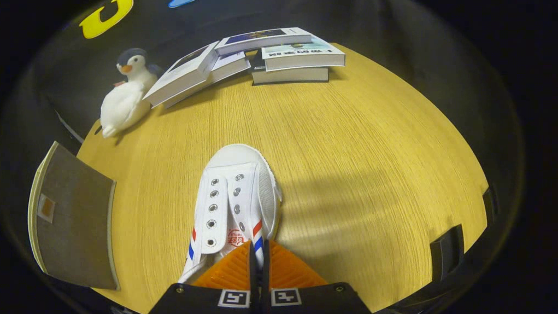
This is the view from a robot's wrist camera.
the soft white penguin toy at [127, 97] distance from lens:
30.6 cm
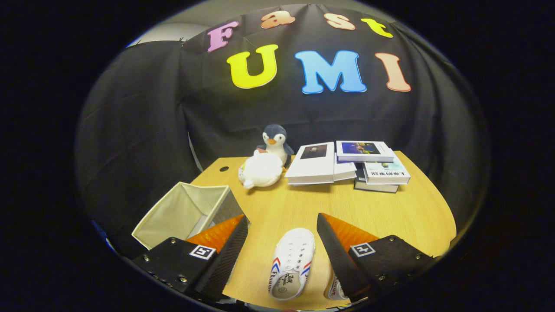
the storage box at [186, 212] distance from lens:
34.5 cm
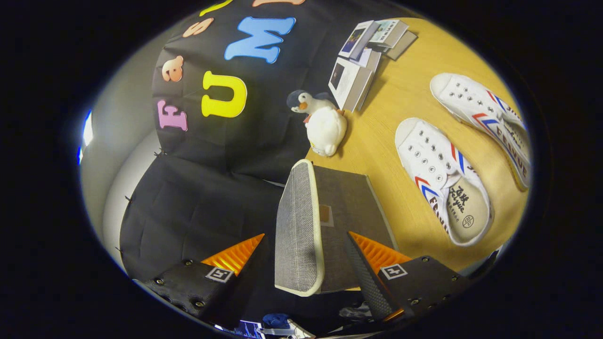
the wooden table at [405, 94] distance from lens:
25.0 cm
